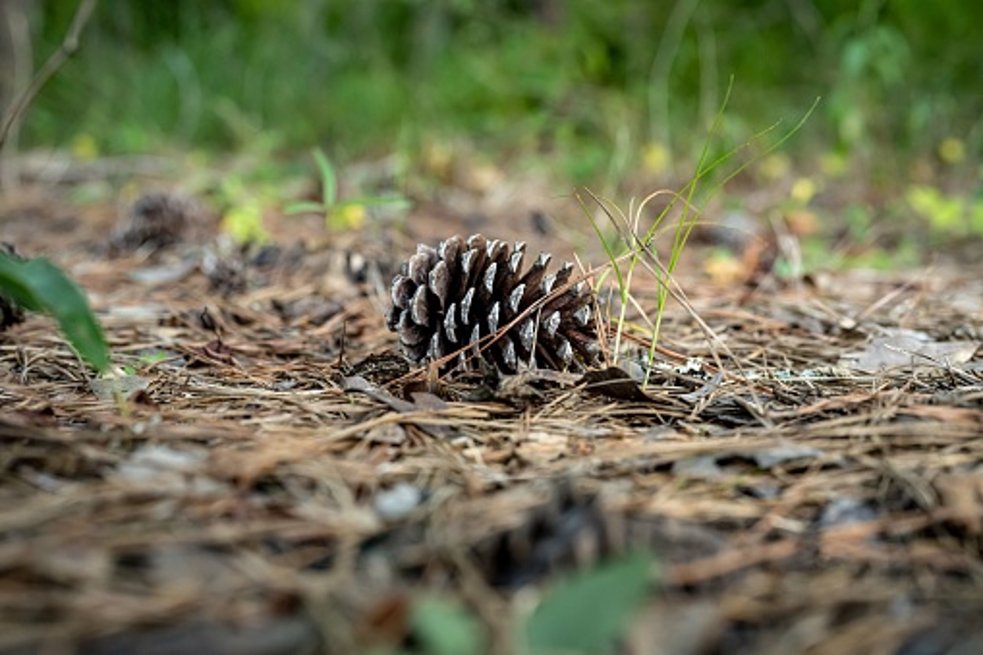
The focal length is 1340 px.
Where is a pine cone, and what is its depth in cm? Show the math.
Pixel: (489, 306)
Edge pixels: (393, 290), (595, 327)
Size in the image = √((595 - 393)² + (327 - 290)²) = 205 px
Actual size ≈ 8.1 cm
Distance = focal length × actual size / size in the image = 1340 × 8.1 / 205 = 52.9 cm
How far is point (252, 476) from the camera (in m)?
0.41
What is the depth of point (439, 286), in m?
0.53
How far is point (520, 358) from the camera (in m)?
0.52
